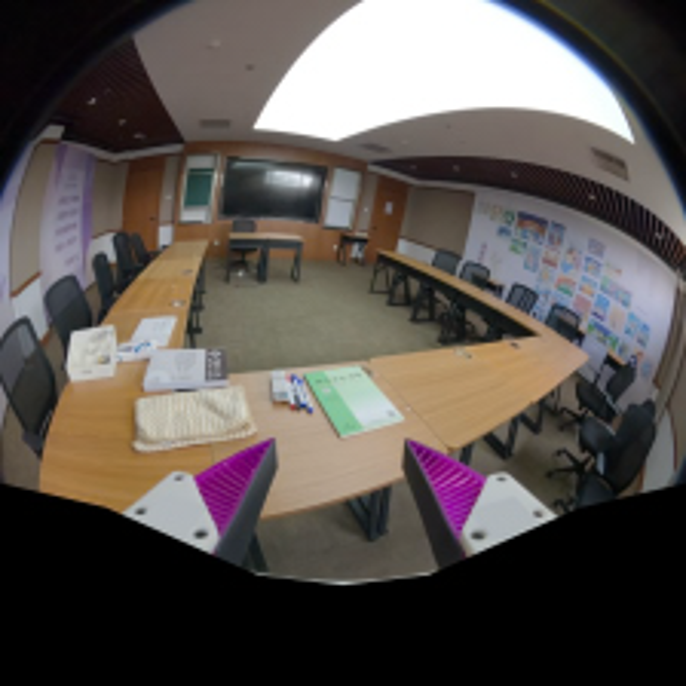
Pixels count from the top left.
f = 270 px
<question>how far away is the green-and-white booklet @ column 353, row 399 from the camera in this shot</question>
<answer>About 80 cm</answer>
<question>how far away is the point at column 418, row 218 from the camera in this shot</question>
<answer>About 658 cm</answer>
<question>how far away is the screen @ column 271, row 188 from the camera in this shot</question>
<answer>About 494 cm</answer>
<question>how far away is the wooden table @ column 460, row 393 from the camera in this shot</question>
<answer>About 94 cm</answer>
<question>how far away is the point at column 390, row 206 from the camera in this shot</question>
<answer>About 654 cm</answer>
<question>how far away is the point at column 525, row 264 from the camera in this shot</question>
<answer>About 420 cm</answer>
